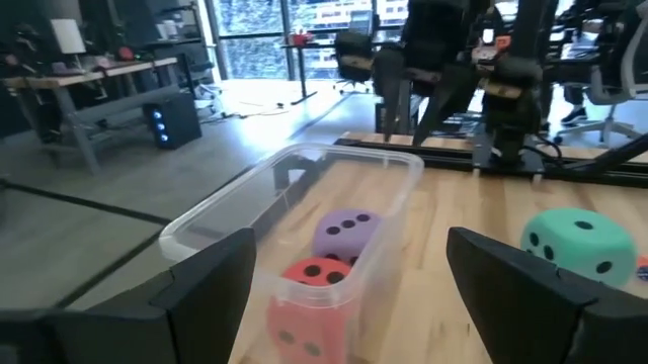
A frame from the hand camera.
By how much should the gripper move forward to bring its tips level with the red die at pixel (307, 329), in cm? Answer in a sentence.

The red die at pixel (307, 329) lies ahead of the gripper tips, along the gripper axis, by 10.5 cm.

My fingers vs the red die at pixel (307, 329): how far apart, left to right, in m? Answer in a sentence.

The lateral move that lines the hand up with the red die at pixel (307, 329) is 0.025 m left.

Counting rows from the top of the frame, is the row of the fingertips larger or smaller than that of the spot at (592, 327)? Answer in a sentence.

The row number is smaller for the fingertips.

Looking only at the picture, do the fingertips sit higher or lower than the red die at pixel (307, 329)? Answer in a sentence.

In the picture, the fingertips appear higher than the red die at pixel (307, 329).

